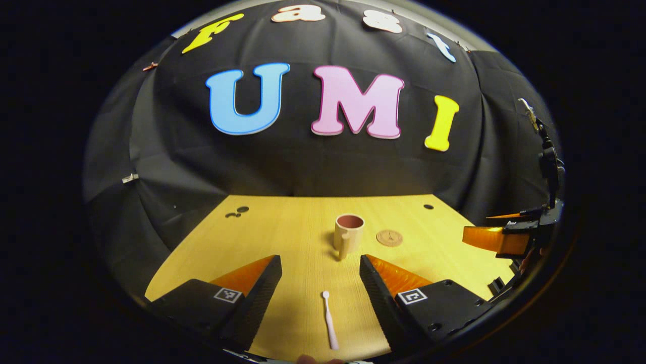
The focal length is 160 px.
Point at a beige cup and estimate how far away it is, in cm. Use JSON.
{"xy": [348, 235], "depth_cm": 35.3}
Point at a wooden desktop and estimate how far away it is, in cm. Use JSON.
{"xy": [302, 227], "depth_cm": 51.6}
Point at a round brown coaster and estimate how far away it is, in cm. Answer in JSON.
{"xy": [389, 237], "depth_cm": 46.7}
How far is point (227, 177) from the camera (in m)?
0.614
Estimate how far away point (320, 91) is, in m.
0.451
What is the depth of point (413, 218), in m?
0.568
